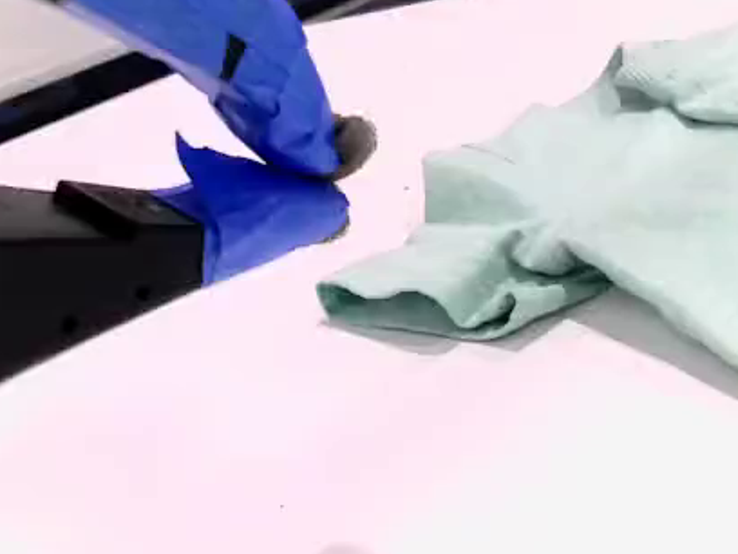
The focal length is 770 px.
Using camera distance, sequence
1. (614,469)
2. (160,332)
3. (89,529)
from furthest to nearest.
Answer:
1. (160,332)
2. (89,529)
3. (614,469)

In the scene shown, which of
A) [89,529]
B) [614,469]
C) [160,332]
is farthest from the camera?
[160,332]

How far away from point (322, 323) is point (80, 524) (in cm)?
7.8

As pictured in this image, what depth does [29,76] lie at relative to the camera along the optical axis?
0.842 meters

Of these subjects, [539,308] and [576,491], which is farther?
[539,308]

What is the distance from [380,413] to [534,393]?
0.116 ft

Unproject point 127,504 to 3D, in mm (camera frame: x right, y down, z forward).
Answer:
(-52, 54, 183)

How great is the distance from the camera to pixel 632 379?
150 mm

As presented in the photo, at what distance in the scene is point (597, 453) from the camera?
13.8 cm

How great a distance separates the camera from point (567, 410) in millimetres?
151

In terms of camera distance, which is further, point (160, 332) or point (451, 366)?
point (160, 332)

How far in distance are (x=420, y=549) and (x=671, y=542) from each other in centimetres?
4.1

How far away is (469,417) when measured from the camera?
0.162 m

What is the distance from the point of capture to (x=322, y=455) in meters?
0.170

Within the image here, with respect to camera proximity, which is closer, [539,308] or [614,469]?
[614,469]

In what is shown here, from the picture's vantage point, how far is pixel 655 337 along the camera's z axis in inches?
6.26

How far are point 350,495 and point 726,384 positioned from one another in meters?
0.073

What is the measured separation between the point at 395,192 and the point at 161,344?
0.369 ft

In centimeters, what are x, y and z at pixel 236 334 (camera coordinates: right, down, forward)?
(-4.0, 1.9, 24.4)

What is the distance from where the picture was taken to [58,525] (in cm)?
18.6

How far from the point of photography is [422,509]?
0.145 m

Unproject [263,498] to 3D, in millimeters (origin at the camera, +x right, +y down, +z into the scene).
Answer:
(-21, 48, 165)
